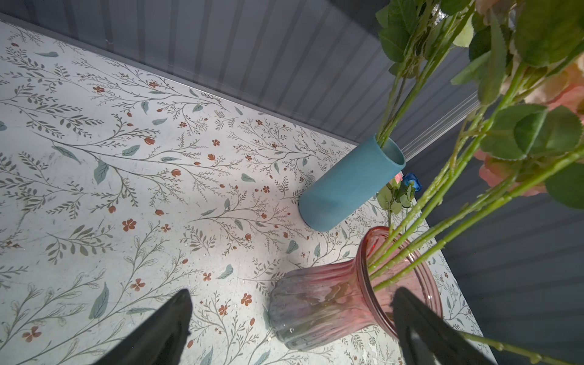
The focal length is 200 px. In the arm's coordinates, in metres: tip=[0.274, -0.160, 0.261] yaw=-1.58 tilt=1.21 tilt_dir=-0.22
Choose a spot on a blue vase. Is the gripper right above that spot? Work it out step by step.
Blue vase: at (348, 187)
Going straight down, the gripper lands at: (199, 339)
Gap right in the picture ≈ 0.169 m
Gap up in the picture ≈ 0.197 m
Picture right, in the arm's axes = (cos(yaw), sin(yaw)) = (cos(-1.58), sin(-1.58)) = (-0.009, -1.000)
Picture up, in the arm's axes = (-sin(yaw), cos(yaw)) = (1.000, -0.009)
Move = gap right · picture right + gap up · picture up = 0.169 · (-0.009, -1.000) + 0.197 · (1.000, -0.009) = (0.195, -0.171) m
Target = tip + move = (0.274, -0.160) + (0.195, -0.171) = (0.469, -0.331) m
Length of the move = √(0.195² + (-0.171)²) = 0.259 m
Lined up (within 0.02 m)? 0.259 ≥ 0.02, so no
